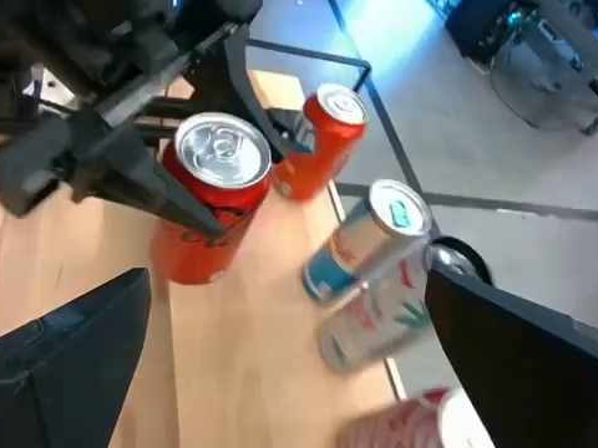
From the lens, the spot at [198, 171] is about 0.7 feet away.
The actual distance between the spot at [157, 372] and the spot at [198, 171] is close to 0.7 feet.
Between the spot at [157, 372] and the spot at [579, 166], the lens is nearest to the spot at [157, 372].
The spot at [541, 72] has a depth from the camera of 9.9 feet.
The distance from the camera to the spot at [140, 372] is 1.1 feet.
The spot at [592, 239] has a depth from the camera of 7.6 feet.
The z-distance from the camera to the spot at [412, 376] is 4.7 feet.
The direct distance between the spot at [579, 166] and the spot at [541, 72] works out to 2.5 feet.
